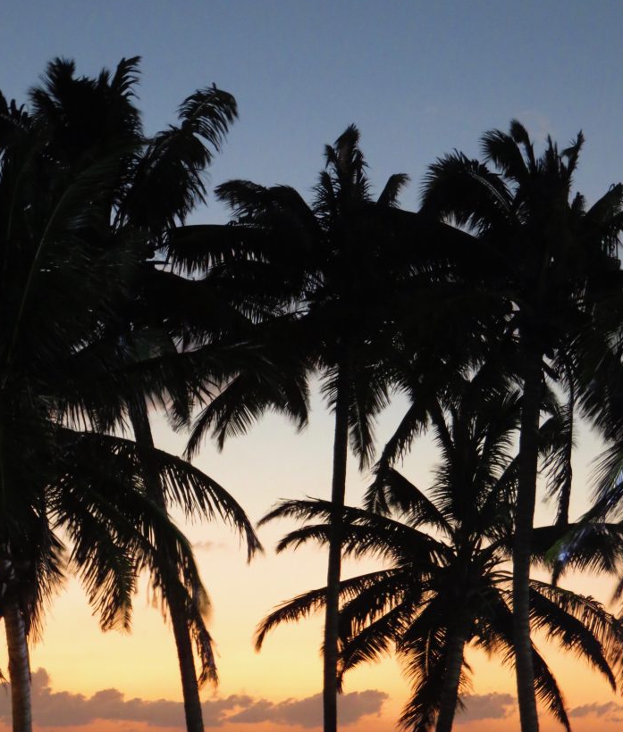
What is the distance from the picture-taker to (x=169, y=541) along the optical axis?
17190 mm

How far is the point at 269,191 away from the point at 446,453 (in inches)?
283

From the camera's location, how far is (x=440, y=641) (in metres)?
27.6

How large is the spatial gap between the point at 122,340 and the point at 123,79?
708 cm

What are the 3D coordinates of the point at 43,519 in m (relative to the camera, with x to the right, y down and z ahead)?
(-3.64, 2.08, 17.19)

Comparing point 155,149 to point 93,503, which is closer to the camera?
point 93,503

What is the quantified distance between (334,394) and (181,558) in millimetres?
10140

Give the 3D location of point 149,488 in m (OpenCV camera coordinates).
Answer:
(-2.28, 1.73, 17.88)

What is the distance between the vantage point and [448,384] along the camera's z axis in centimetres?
2459

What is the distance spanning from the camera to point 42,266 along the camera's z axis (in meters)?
16.0

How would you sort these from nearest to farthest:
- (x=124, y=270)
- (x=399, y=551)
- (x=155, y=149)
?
(x=124, y=270) < (x=155, y=149) < (x=399, y=551)

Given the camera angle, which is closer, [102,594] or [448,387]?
[102,594]

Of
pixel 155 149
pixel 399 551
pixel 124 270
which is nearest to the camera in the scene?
pixel 124 270

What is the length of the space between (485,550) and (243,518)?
1130 cm

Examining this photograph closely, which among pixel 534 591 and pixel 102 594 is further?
pixel 534 591

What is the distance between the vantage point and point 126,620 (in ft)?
58.5

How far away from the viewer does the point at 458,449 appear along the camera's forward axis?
2828 cm

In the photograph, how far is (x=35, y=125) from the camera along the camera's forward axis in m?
17.5

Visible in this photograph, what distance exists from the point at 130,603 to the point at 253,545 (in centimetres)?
190

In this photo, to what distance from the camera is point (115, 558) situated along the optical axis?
17.3 m

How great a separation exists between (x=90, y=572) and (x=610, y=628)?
40.5ft

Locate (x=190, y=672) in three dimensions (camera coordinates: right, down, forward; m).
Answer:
(-2.24, 5.69, 23.50)

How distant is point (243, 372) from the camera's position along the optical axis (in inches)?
712
